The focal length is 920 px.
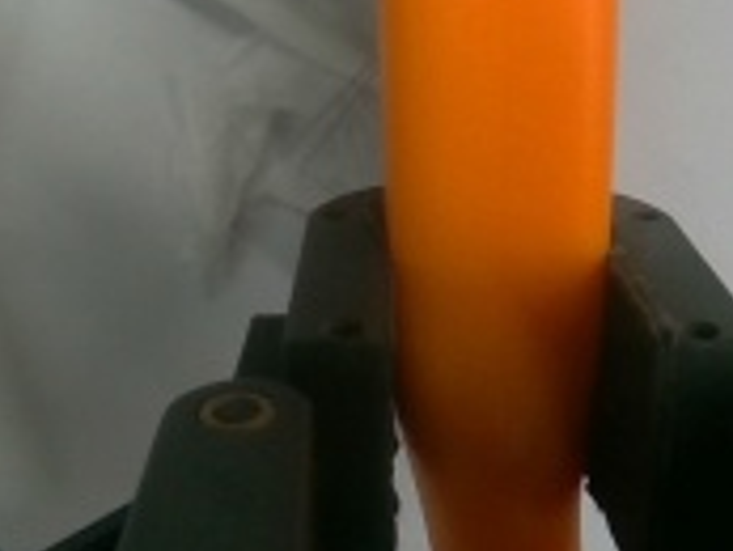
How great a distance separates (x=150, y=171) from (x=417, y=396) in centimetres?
7.2

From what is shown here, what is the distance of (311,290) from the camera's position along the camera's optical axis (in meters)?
0.09

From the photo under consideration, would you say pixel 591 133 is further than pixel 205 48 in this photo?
No

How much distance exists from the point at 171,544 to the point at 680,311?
0.150 feet

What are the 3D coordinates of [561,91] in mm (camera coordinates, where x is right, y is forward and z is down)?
(18, 81, -17)

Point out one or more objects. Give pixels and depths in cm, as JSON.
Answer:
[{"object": "brush handle", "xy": [493, 27], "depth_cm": 8.0}]

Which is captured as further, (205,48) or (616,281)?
(205,48)

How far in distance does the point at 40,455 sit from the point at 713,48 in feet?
0.43

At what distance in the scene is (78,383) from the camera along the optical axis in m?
0.15

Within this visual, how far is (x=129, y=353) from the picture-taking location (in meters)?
0.15

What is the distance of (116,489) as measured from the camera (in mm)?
156

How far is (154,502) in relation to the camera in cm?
6.3

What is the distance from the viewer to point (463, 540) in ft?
0.31

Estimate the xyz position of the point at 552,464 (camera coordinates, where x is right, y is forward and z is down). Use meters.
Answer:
(0.019, 0.092, 0.019)

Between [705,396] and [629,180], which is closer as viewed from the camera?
[705,396]

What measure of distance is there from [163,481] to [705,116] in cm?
12.6

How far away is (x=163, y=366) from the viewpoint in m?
0.15

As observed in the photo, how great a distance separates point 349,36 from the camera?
145mm
